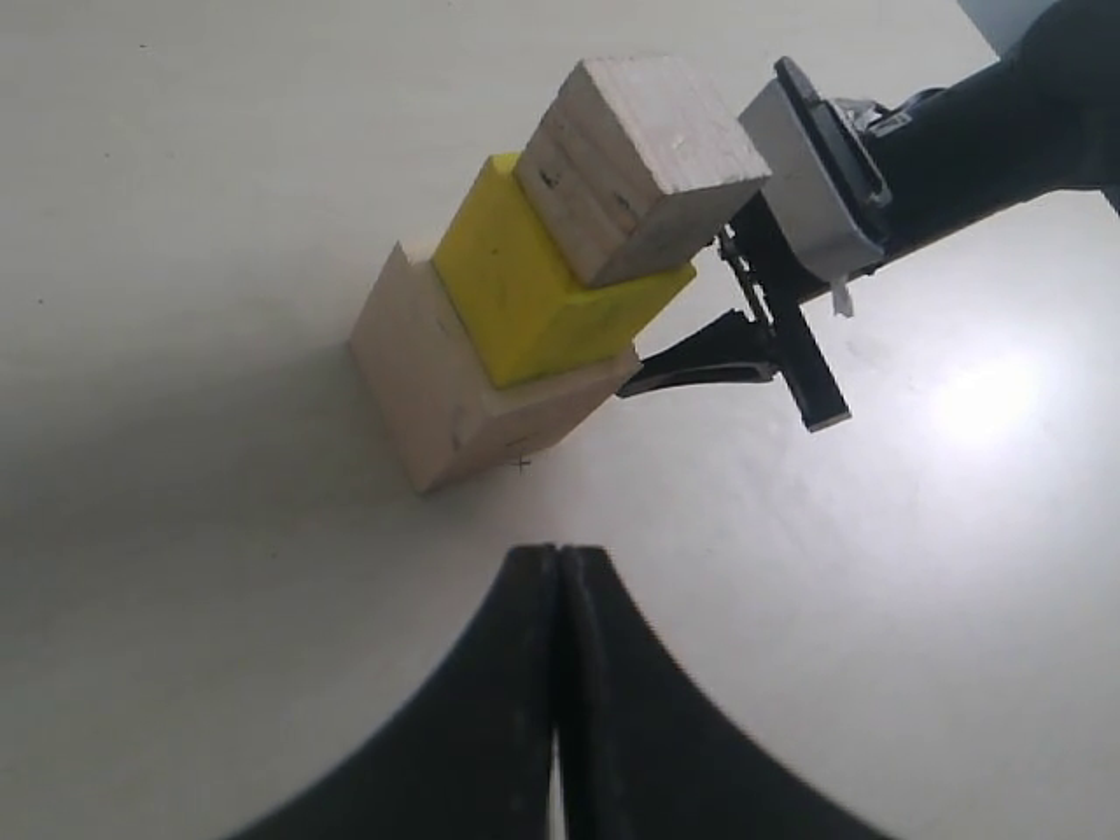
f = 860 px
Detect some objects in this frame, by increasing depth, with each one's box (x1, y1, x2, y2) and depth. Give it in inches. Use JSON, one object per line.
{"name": "wooden block", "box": [516, 56, 770, 287], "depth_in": 9.6}
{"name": "yellow block", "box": [434, 154, 695, 388], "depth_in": 11.4}
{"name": "wooden block", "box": [350, 245, 640, 492], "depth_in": 13.0}

